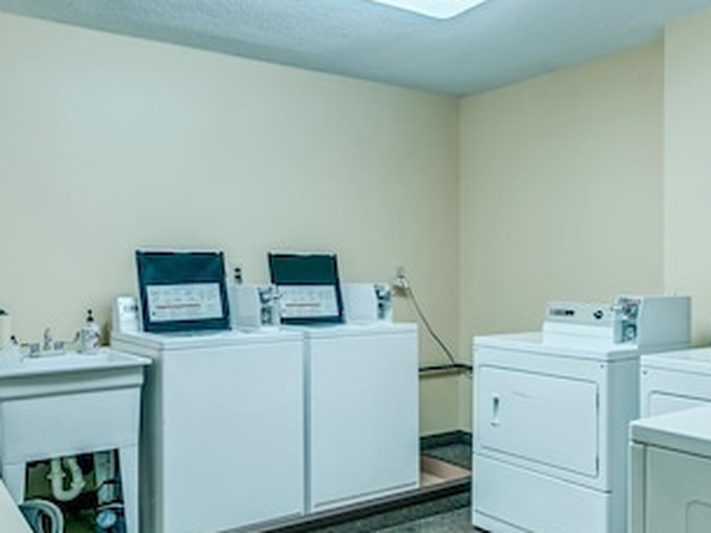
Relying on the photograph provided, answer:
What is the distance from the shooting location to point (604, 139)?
4.02 m

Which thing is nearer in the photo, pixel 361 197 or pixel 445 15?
pixel 445 15

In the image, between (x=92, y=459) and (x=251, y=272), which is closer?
(x=92, y=459)

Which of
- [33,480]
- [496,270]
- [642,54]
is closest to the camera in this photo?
[33,480]

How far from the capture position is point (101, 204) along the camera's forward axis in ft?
11.1

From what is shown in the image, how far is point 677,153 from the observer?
3.47 meters

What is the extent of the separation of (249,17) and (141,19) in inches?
20.1

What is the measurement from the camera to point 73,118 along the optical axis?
10.9ft

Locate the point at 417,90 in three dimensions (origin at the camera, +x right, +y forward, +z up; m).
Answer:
(0.39, 4.67, 1.16)

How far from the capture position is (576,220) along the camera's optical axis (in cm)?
417

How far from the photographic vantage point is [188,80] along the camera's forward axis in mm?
3685

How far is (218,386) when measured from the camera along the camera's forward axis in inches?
119

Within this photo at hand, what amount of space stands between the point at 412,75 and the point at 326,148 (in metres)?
0.70

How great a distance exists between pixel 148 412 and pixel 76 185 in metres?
1.18

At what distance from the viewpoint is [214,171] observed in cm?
376

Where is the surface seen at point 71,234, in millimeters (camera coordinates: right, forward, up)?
(-1390, 3293, 153)

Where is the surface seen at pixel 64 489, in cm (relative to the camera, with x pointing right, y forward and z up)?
(-129, 295, -99)

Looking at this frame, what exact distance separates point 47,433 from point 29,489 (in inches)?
18.5

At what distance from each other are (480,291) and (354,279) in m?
0.94

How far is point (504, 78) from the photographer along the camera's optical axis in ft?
14.5

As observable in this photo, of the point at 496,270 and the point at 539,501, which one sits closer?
the point at 539,501

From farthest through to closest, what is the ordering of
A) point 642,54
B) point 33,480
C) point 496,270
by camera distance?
point 496,270
point 642,54
point 33,480

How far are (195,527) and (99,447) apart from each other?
1.76 ft
